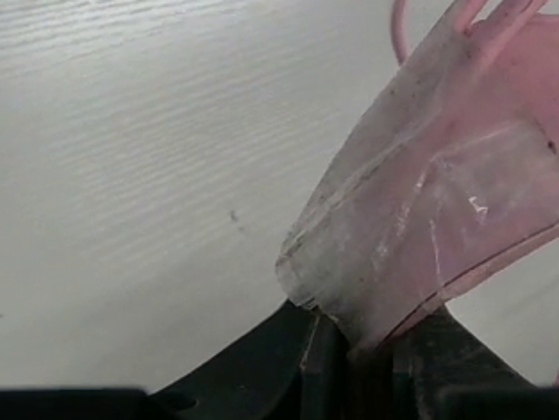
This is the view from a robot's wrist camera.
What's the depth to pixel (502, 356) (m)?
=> About 0.394 meters.
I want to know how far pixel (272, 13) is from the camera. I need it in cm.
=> About 34.9 centimeters.
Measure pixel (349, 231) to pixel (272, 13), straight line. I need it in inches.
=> About 10.0 inches.
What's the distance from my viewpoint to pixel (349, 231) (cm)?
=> About 11.5 centimeters.
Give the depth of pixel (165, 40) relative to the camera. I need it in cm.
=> About 32.9 centimeters.
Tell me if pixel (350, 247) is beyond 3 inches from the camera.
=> Yes.
